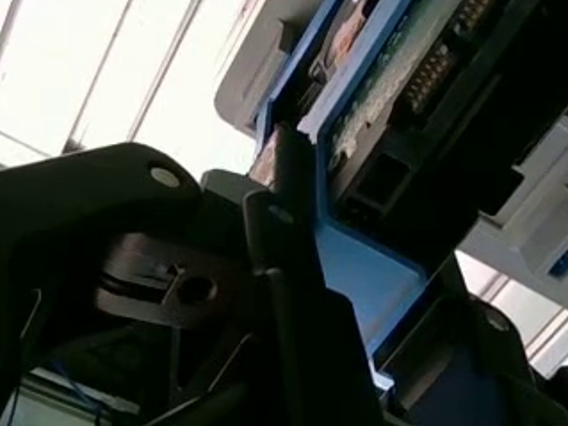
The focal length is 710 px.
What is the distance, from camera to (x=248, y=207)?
11.7 cm

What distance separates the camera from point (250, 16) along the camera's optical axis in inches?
10.99

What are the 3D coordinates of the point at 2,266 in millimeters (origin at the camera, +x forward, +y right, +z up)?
(84, -33, -6)

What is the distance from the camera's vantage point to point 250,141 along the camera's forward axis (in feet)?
0.993

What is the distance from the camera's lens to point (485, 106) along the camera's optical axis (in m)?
0.120

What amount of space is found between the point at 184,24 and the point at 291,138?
0.473 ft

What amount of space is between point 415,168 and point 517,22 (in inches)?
1.16

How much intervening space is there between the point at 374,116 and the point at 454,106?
0.057 feet

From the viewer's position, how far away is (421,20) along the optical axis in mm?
135

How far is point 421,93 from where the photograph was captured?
0.123m

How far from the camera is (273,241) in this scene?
10.9 cm

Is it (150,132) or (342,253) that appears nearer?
(342,253)

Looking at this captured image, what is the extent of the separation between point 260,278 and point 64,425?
1.318m

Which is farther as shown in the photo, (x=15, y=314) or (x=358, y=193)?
(x=358, y=193)

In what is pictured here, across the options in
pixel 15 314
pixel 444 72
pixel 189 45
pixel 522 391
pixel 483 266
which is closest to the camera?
pixel 15 314

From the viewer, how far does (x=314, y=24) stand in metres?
0.241

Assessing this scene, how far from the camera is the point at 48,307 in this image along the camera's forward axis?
10.2 centimetres

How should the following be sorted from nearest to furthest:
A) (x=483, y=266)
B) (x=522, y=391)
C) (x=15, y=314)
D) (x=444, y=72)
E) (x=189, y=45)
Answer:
(x=15, y=314)
(x=522, y=391)
(x=444, y=72)
(x=189, y=45)
(x=483, y=266)

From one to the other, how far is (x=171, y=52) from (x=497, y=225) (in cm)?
15.2

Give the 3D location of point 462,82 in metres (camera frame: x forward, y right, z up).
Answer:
(0.120, 0.030, 0.022)

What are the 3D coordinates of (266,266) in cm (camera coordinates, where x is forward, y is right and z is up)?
(10.2, -0.3, -0.8)

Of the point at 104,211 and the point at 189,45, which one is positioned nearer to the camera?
the point at 104,211
